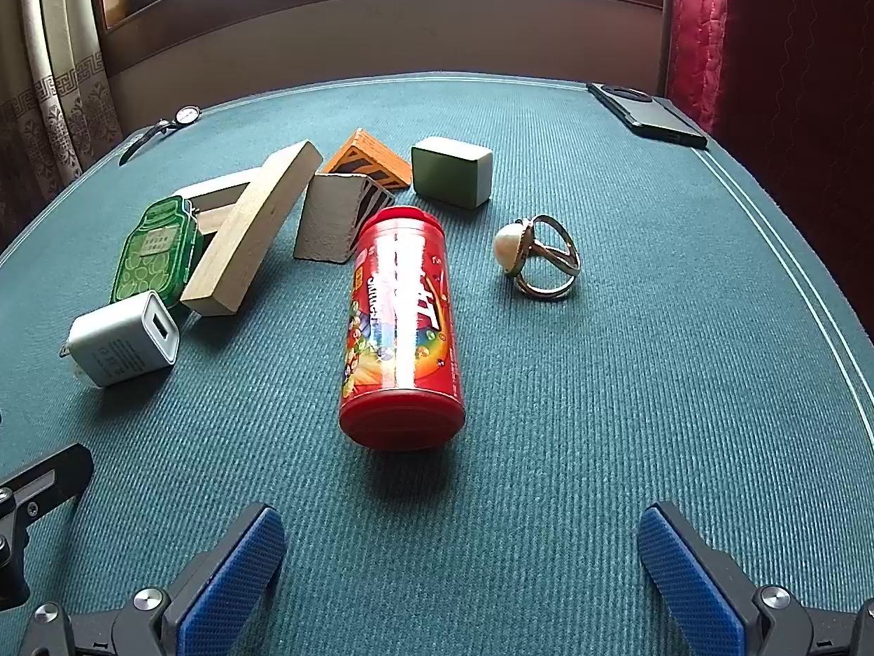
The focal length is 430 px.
<question>If a sonar at the camera pinged, whose echo would come back last, the green cube at (450,171) or the white plug charger?</question>
<answer>The green cube.</answer>
<question>Which of the white plug charger or the green cube at (450,171) would a right-to-left scan of the image pass over second?</question>
<answer>The white plug charger.</answer>
<question>If someone blew on the white plug charger from the side facing the middle of the photo, which way would it drift in the image, right or left?</question>
<answer>Left.</answer>
<question>If a zoomed-in crop is centered on the long wooden block at (221,279) and I want it on the red candy tube instead, which way do I slide the crop, left or right?</question>
<answer>Right.</answer>
<question>If the long wooden block at (221,279) is tapped gently on its right side as the camera sees it, so it shifts a bit, are the red candy tube and the long wooden block at (221,279) closer together or further apart afterwards?</question>
<answer>Further apart.</answer>
